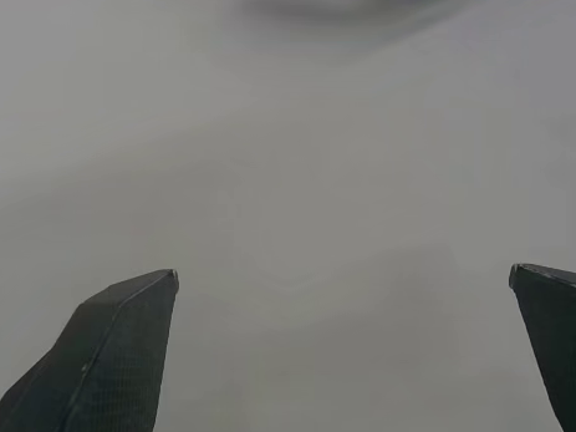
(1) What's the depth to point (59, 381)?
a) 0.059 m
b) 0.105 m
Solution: a)
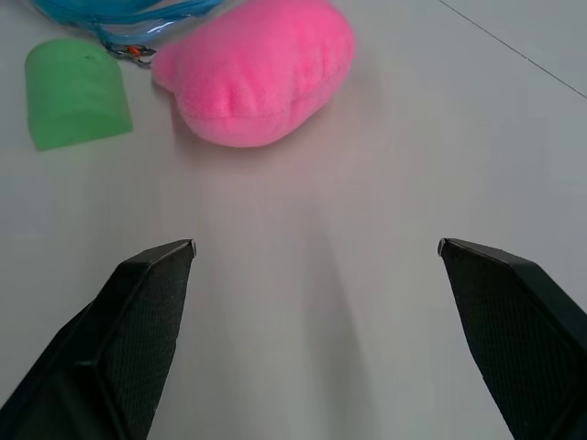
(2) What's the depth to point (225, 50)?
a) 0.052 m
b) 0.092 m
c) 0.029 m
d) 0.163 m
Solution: d)
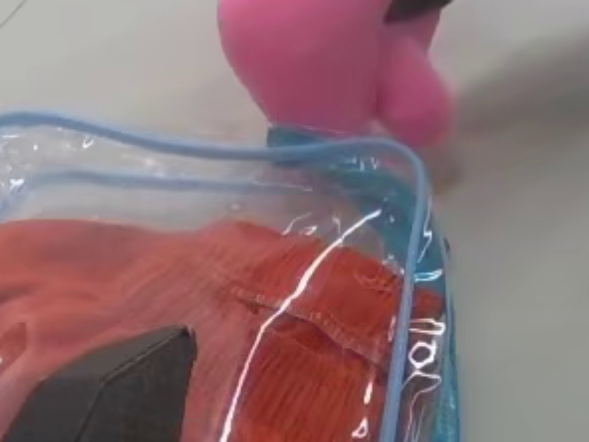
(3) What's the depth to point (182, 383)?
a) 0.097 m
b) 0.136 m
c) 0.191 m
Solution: a)
